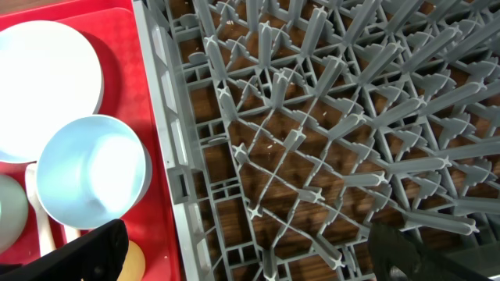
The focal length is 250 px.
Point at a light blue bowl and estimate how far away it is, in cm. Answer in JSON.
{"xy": [93, 172], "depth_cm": 30.2}
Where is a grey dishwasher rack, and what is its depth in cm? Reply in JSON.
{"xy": [313, 117], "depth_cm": 30.5}
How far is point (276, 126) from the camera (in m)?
0.303
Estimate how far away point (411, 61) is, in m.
0.271
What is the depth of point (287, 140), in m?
0.251
